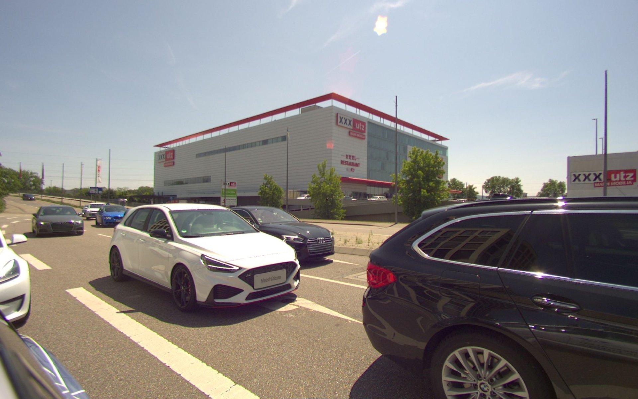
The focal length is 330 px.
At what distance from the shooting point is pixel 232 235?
5.06 meters

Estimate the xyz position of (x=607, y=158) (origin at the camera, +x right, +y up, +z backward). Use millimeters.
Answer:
(25139, 3315, -28381)

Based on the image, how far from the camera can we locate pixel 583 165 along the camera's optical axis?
29603mm

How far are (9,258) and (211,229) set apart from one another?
2.93 metres

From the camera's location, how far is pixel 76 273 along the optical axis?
7.03 m

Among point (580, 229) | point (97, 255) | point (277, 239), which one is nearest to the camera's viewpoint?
point (580, 229)

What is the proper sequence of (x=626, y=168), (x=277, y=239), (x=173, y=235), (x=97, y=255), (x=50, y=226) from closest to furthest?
(x=173, y=235) < (x=277, y=239) < (x=97, y=255) < (x=50, y=226) < (x=626, y=168)

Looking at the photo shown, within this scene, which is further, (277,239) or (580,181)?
(580,181)

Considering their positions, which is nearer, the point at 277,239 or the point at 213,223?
the point at 277,239

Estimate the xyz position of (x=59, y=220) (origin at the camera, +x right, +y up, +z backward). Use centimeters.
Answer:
(-1178, -101, -1538)

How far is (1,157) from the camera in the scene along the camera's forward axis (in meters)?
57.6

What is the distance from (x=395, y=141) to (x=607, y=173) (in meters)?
18.0

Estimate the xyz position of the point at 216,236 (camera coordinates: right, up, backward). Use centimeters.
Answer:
(-147, -56, -496)

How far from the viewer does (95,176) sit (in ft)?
244

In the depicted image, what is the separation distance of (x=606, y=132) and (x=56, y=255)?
33.1 m

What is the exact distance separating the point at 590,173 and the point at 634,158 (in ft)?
9.80

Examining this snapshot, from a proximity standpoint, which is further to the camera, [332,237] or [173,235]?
[332,237]

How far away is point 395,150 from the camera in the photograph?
1202 inches

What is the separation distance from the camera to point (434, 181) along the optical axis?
32920mm

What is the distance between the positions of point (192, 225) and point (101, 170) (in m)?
81.2

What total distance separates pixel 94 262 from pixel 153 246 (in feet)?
15.0

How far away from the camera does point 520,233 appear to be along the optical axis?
1954 mm

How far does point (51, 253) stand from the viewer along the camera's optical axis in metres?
10.1
